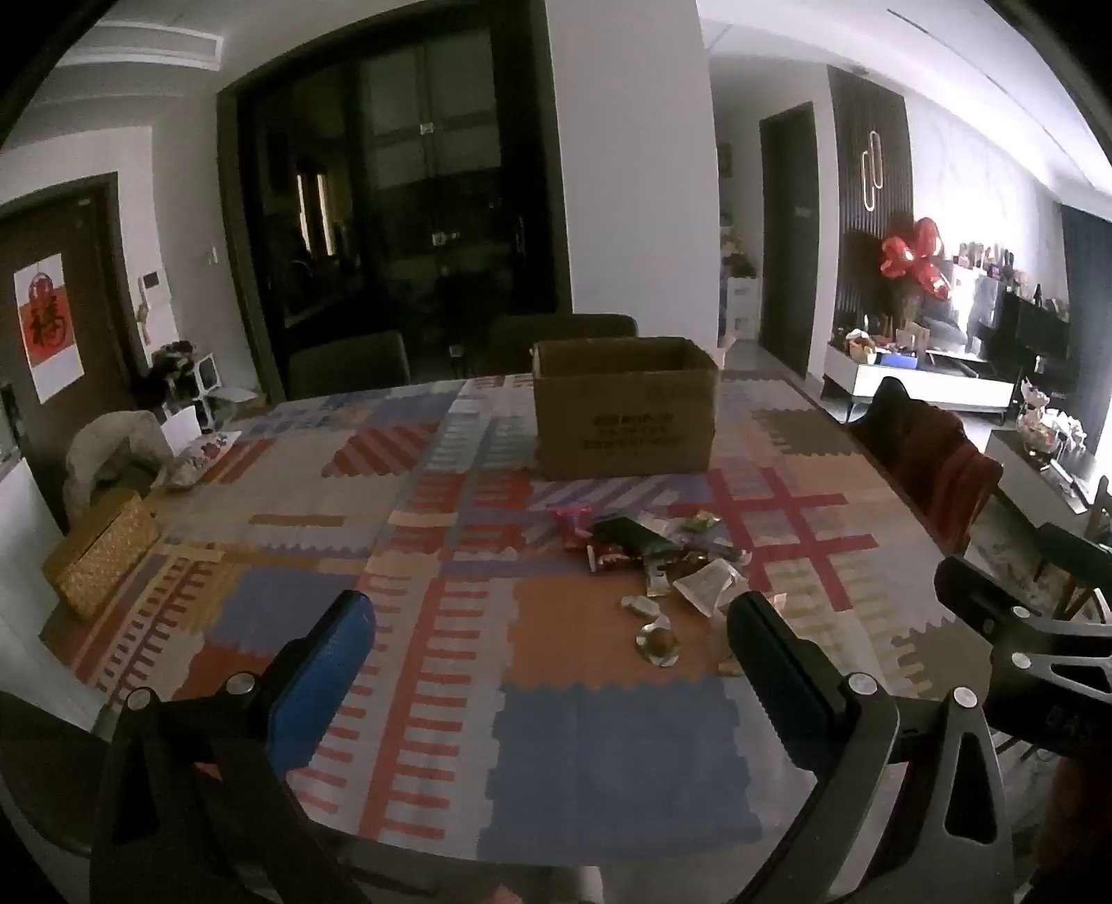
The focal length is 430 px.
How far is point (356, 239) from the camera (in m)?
1.506
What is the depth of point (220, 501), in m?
0.602
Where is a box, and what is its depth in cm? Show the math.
Position in the image: (619, 406)
Opposite edges: (536, 410), (716, 403)
Size in pixels = √((716 − 536)² + (410 − 403)²) = 180 px
Actual size ≈ 22.7 cm
Depth = focal length × actual size / size in pixels = 430 × 22.7 / 180 = 54.2 cm
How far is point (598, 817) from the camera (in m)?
0.226
